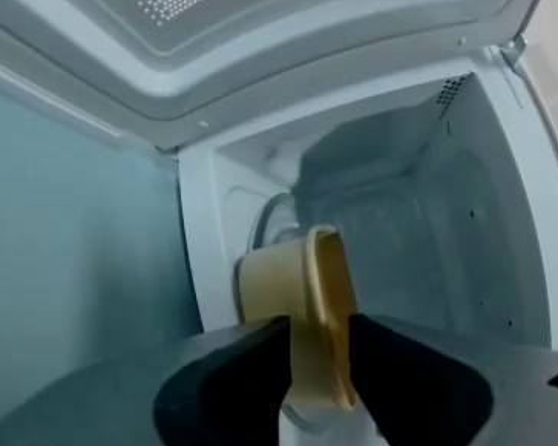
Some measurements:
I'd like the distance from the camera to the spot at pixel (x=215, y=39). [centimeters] 8.9
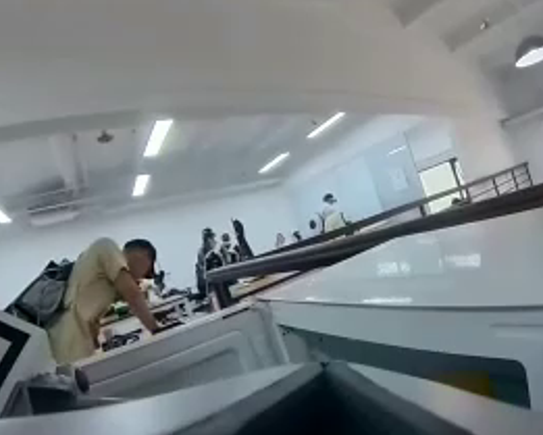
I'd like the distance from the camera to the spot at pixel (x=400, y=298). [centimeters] 19.1
